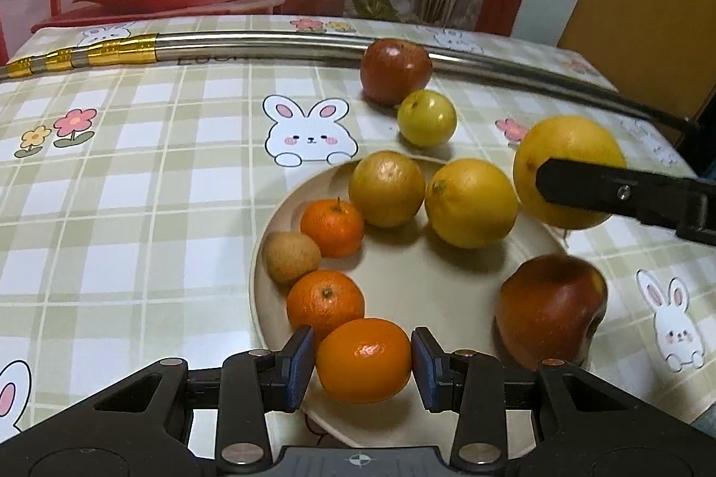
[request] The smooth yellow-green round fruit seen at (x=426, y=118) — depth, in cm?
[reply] 29.7 cm.
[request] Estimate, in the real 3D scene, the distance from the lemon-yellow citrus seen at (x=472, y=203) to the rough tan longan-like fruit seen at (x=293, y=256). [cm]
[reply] 10.2 cm.
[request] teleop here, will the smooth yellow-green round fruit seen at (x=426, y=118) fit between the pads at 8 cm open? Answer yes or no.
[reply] Yes.
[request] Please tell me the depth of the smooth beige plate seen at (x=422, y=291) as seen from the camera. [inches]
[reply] 9.1 in.
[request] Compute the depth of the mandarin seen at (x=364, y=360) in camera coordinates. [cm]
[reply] 13.3 cm.
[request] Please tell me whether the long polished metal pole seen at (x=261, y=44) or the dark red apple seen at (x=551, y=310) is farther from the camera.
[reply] The long polished metal pole.
